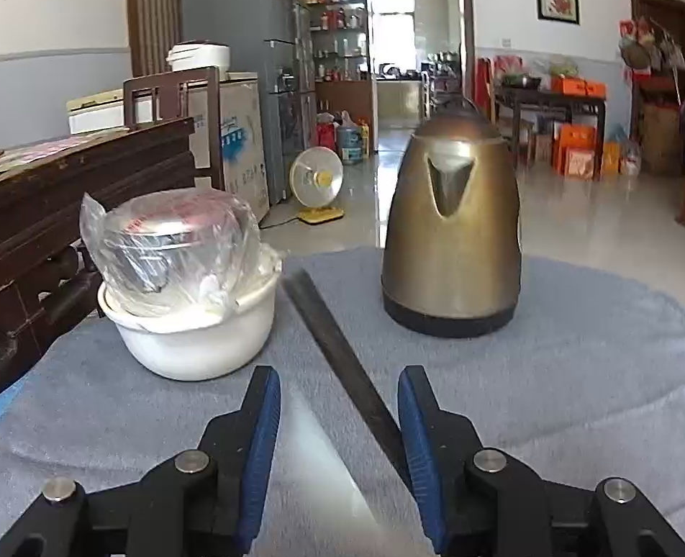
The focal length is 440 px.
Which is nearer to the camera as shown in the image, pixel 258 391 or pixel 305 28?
pixel 258 391

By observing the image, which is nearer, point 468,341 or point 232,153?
point 468,341

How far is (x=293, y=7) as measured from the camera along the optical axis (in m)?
2.891

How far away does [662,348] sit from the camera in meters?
0.376

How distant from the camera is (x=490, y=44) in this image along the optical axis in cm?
366.5

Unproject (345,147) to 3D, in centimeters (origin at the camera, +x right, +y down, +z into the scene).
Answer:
(3.2, -118.5, 390.3)

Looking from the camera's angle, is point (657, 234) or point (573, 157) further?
point (573, 157)

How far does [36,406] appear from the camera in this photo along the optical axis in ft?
1.091

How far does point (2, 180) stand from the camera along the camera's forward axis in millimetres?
353

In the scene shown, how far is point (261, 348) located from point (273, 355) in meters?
0.015

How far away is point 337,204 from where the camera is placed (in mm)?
2780

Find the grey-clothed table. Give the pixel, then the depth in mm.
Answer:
(622, 383), 343 mm

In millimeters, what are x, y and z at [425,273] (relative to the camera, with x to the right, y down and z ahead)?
(79, -5, 418)

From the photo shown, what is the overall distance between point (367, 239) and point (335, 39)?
2709 mm

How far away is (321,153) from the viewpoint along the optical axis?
2.391m

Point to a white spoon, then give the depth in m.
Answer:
(371, 520), 0.253 m

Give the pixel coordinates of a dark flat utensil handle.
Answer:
[346, 358]

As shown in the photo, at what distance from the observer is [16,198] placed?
0.381 m

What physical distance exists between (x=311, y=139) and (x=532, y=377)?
11.452 feet

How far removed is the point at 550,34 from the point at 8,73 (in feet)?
14.271
